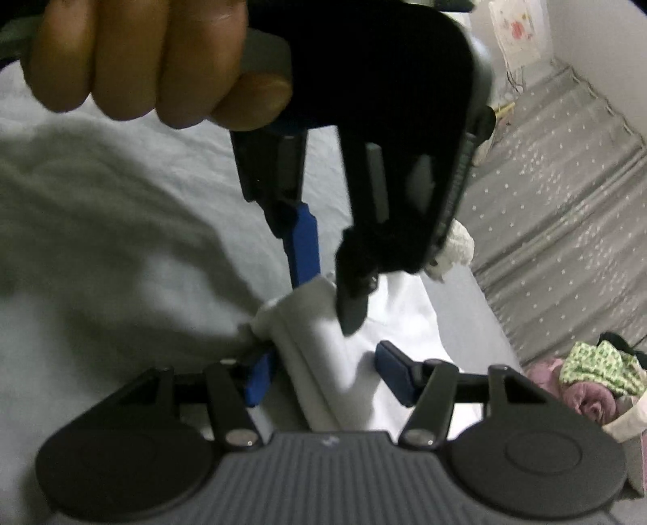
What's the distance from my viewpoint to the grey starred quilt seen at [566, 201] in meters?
1.955 meters from the camera.
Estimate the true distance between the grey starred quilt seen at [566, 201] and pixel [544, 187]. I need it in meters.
Around 0.249 meters.
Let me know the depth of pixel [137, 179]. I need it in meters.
Roughly 0.133 meters from the viewpoint.
